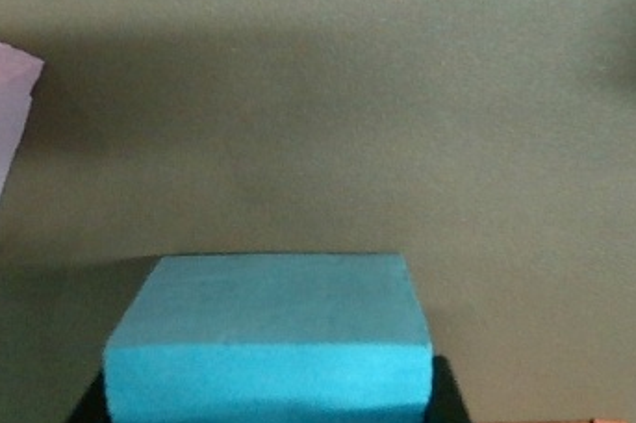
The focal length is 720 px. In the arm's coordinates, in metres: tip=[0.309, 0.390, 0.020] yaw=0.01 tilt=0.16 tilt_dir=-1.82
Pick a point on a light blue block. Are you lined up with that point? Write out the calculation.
Light blue block: at (266, 410)
Going straight down, the gripper lands at: (277, 387)
Gap right in the image: about 0.001 m
Gap up in the image: about 0.016 m (as if seen from straight overhead; perspective puts the point's pixel below the landing spot)
Image right, in the arm's axes = (cos(yaw), sin(yaw)) = (cos(0.01), sin(0.01)) = (1.000, 0.010)
Image up, in the arm's axes = (-sin(yaw), cos(yaw)) = (-0.010, 1.000)
Move = gap right * image right + gap up * image up = 0.001 * (1.000, 0.010) + 0.016 * (-0.010, 1.000) = (0.001, 0.016) m
New position = tip + move = (0.309, 0.390) + (0.001, 0.016) = (0.310, 0.406) m
Distance to move = sqrt(0.001^2 + 0.016^2) = 0.016 m
Lined up (within 0.02 m)? 0.016 < 0.02, so yes
